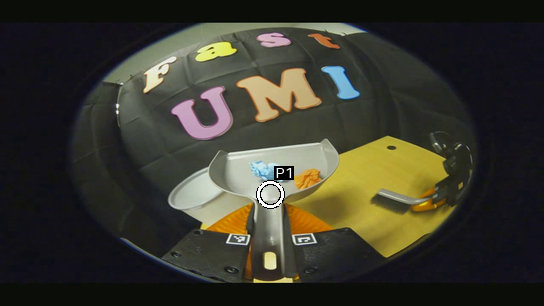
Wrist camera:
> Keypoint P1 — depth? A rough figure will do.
~6 in.
